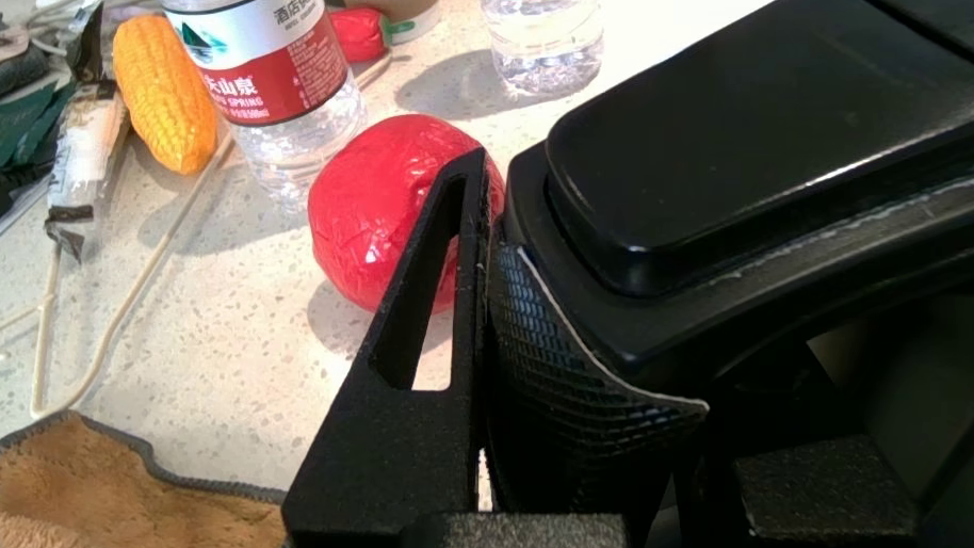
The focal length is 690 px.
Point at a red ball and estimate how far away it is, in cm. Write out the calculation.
Location: (372, 186)
Endpoints: (327, 274), (427, 116)
Apparent size = √((427 - 327)² + (274 - 116)²) = 187 px
Physical size ≈ 7.3 cm
Depth = focal length · physical size / apparent size = 690 · 7.3 / 187 = 26.9 cm
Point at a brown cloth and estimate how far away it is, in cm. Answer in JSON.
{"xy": [64, 500], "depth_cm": 23.2}
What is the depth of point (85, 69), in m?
0.459
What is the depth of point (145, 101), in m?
0.393
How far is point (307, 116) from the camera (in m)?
0.313
